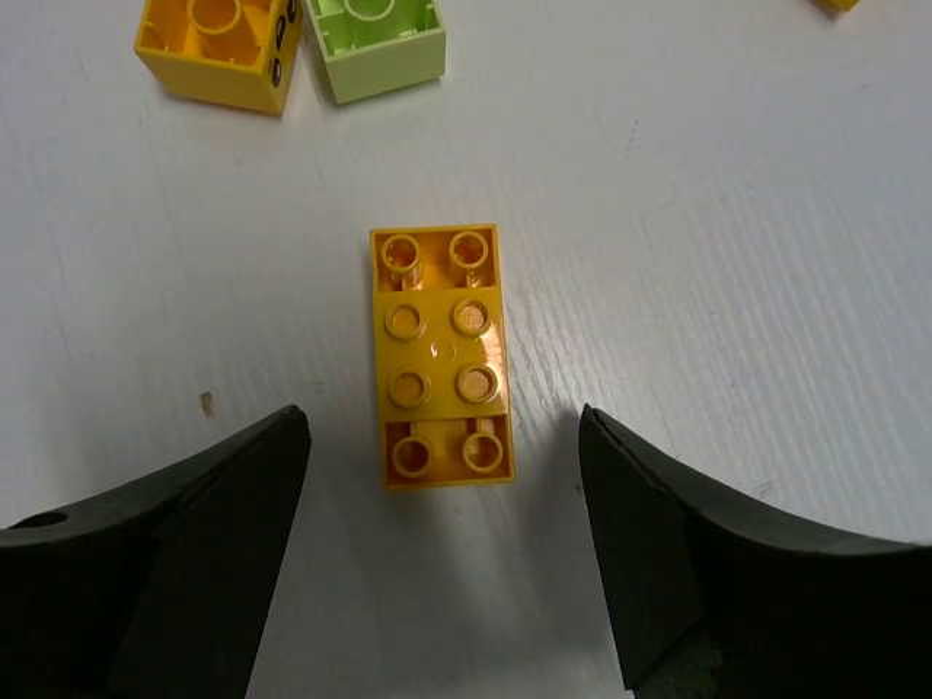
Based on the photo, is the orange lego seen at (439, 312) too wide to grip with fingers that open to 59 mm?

no

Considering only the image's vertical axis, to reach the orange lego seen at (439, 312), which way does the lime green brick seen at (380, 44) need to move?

down

